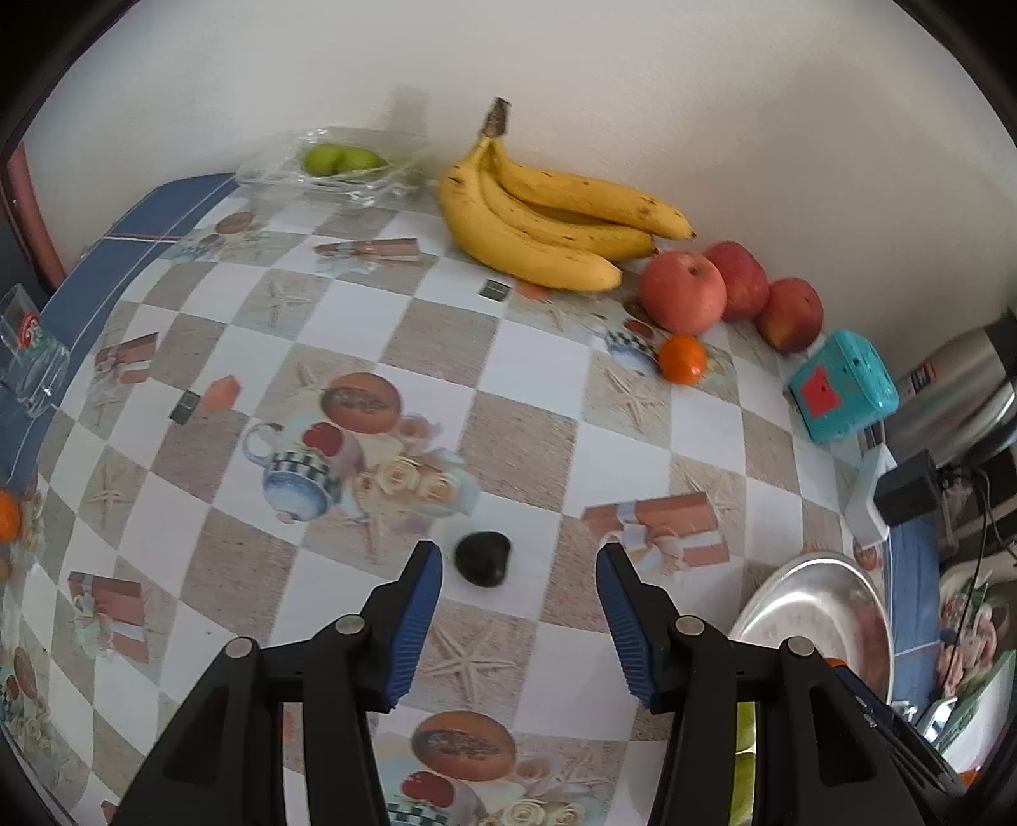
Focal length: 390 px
* **the small dark fruit at pixel (482, 558) distance from viewpoint:** 7.0 inches
* **the teal box at pixel (843, 385) distance from viewpoint:** 9.3 inches
* **the tangerine at pixel (682, 359) distance from viewpoint:** 9.8 inches
* **the small dark fruit at pixel (482, 558)_width:** 1.1 inches
